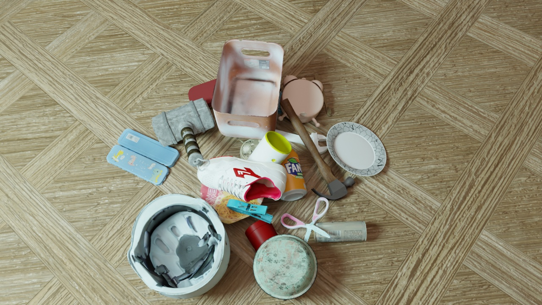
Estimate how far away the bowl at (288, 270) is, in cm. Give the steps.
Edges: (285, 234), (285, 299)
Actual span ≈ 15.5 cm
Span in the image = 299 - 234 = 65 px
Focal length ≈ 390 px
Distance from the camera = focal length · actual span / span in the image = 390 · 15.5 / 65 = 93.0 cm
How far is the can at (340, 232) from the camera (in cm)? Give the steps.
Edges: (313, 233), (366, 231)
Actual span ≈ 14.2 cm
Span in the image = √((366 - 313)² + (233 - 231)²) = 53 px
Distance from the camera = focal length · actual span / span in the image = 390 · 14.2 / 53 = 104.5 cm
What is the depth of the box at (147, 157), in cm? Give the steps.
Edges: (113, 146), (168, 172)
Actual span ≈ 18.8 cm
Span in the image = √((168 - 113)² + (172 - 146)²) = 61 px
Distance from the camera = focal length · actual span / span in the image = 390 · 18.8 / 61 = 120.2 cm
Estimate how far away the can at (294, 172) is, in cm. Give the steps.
Edges: (293, 149), (292, 201)
Actual span ≈ 14.7 cm
Span in the image = √((293 - 292)² + (201 - 149)²) = 52 px
Distance from the camera = focal length · actual span / span in the image = 390 · 14.7 / 52 = 110.2 cm
